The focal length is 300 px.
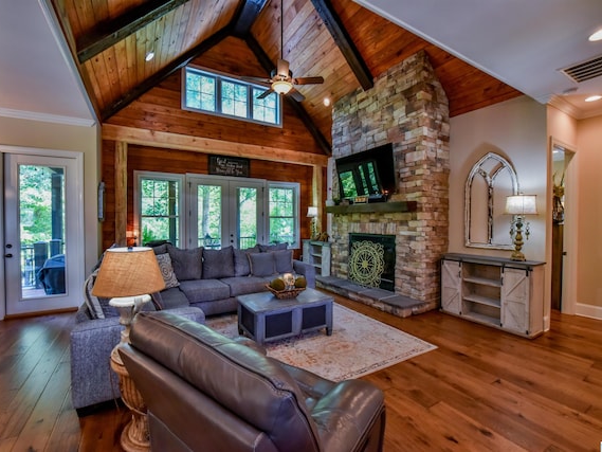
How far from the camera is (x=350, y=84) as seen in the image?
18.4 feet

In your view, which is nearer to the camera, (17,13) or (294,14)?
(17,13)

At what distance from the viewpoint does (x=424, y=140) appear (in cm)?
443

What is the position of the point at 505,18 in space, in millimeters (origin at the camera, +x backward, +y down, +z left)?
(-2294, -1563, -1532)

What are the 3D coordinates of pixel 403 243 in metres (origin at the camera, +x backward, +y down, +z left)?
(-4.71, 0.28, -1.60)

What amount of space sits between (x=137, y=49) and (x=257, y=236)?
4166 millimetres

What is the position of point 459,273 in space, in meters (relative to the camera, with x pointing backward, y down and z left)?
(-4.25, 0.67, -2.22)

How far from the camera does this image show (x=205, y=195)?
6.21 meters

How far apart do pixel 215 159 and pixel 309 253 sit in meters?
3.07

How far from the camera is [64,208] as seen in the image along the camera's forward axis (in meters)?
4.18

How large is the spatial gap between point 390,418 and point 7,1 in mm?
3840

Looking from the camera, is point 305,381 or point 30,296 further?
point 30,296

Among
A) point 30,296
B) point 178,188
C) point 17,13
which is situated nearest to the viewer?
point 17,13

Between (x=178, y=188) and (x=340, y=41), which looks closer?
(x=340, y=41)

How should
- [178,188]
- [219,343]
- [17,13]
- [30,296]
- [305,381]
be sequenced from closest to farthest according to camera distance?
[219,343] < [305,381] < [17,13] < [30,296] < [178,188]

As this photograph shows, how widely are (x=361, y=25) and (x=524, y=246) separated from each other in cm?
398

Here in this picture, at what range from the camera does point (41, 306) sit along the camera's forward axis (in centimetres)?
407

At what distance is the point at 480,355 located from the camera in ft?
10.2

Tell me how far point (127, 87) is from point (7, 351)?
13.5 feet

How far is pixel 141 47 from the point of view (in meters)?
4.06

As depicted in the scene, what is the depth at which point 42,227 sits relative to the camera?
4063 mm

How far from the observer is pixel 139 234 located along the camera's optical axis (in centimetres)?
553

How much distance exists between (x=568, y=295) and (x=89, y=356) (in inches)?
228
